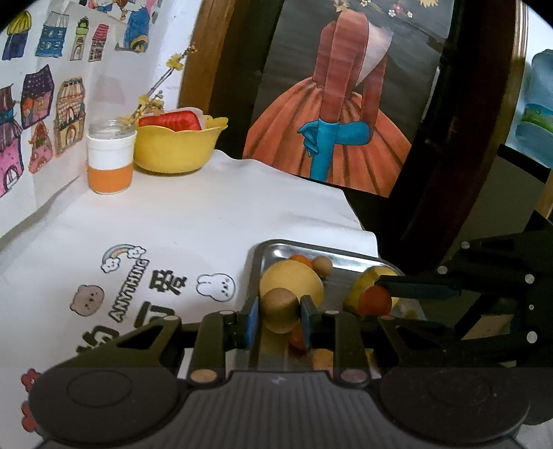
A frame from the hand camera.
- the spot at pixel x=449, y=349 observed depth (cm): 6.2
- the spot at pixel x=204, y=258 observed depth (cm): 28.3
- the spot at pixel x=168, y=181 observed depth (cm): 41.8
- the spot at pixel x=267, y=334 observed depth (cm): 21.7
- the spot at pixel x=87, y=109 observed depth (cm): 26.5
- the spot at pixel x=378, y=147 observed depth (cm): 84.1
